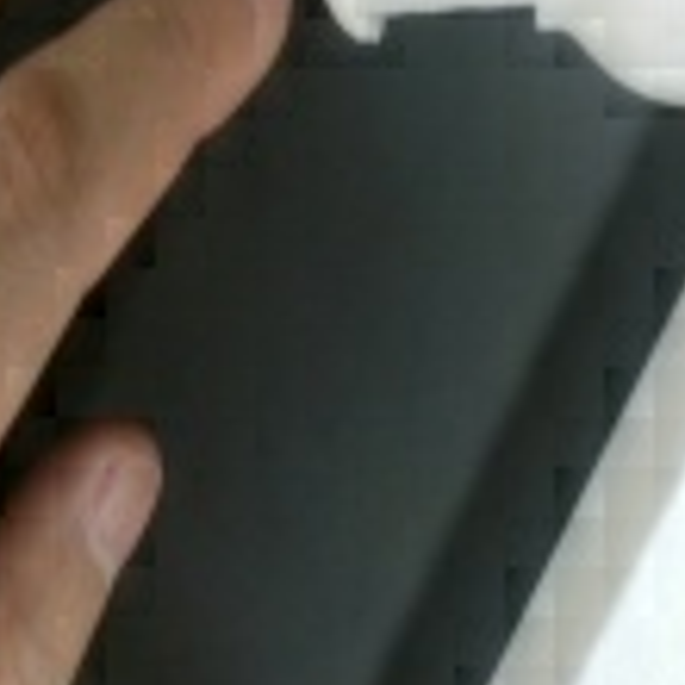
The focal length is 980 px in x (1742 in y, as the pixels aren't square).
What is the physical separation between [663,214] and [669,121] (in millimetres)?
10

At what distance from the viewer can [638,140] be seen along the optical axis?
0.615ft

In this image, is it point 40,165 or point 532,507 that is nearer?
point 40,165

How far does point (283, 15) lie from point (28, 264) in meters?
0.05

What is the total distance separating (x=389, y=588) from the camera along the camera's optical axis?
0.661 feet

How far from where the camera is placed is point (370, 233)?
191mm

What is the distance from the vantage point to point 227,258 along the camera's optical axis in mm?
192

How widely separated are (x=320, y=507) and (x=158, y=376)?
3.5 cm

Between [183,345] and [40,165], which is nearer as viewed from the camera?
[40,165]

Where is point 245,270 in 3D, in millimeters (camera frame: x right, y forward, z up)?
(-19, 193, 8)

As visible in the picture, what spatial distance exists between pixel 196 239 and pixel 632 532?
0.09m

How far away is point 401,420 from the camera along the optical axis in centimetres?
19.6

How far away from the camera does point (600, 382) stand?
19.4 cm

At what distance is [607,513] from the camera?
187 millimetres

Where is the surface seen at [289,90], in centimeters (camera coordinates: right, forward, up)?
(-1.0, 18.7, 2.7)

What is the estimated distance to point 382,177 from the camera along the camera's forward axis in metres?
0.19

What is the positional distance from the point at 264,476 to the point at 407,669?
1.48 inches

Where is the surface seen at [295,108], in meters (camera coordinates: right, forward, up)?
(-0.009, 0.188, 0.025)

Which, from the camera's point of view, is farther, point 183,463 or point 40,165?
point 183,463

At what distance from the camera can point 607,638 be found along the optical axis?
0.17m

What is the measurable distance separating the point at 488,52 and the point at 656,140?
1.36 inches
